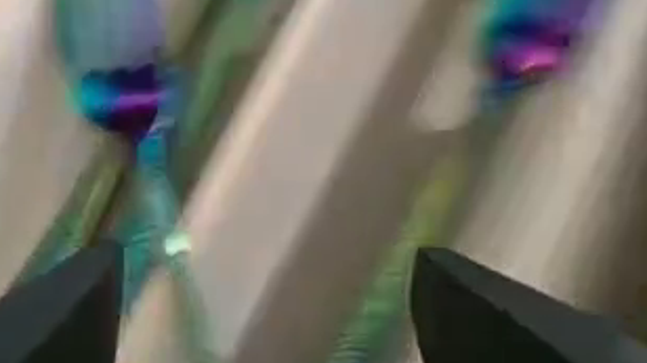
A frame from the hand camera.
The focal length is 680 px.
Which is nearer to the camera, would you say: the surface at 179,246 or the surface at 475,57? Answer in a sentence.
From the camera's viewpoint, the closer of the surface at 179,246 and the surface at 475,57 is the surface at 179,246.
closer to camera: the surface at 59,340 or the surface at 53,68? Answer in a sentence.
When the surface at 59,340 and the surface at 53,68 are compared by distance to the camera, the closer is the surface at 59,340.
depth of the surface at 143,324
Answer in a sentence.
From the lens, the surface at 143,324 is about 5.6 in away.
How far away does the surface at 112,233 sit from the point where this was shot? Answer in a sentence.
In camera coordinates, the surface at 112,233 has a depth of 6.2 in.
